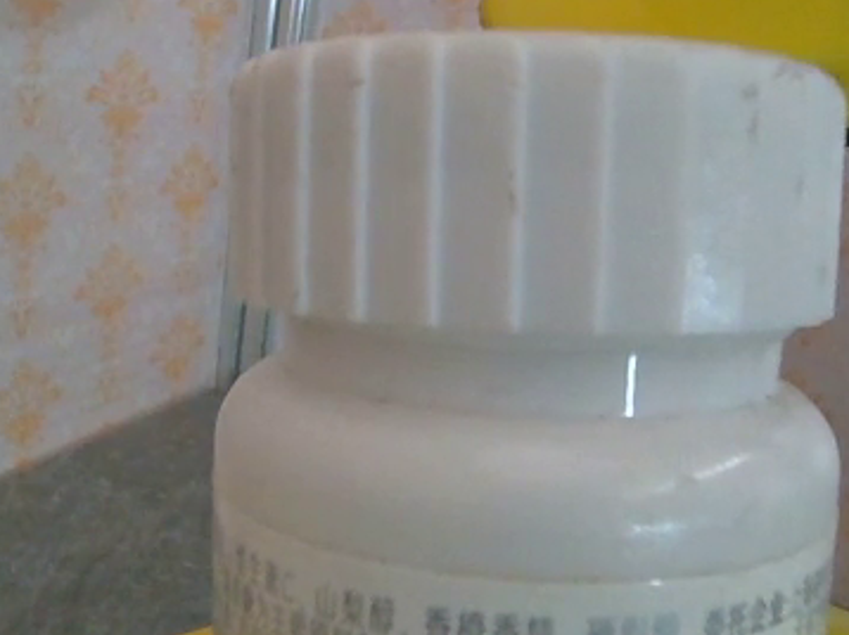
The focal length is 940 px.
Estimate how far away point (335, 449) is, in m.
0.062
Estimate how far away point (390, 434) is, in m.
0.061
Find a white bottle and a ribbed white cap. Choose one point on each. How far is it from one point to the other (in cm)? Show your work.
White bottle: pixel (525, 479), depth ~ 5.8 cm
Ribbed white cap: pixel (572, 183), depth ~ 5.7 cm
Gap in the image plane ~ 1.8 cm
Depth gap = 5.8 - 5.7 = 0.1 cm
Straight-line distance = sqrt(gap in the image plane**2 + depth gap**2) = sqrt(1.8**2 + 0.1**2) = 1.8 cm
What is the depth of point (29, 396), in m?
0.566
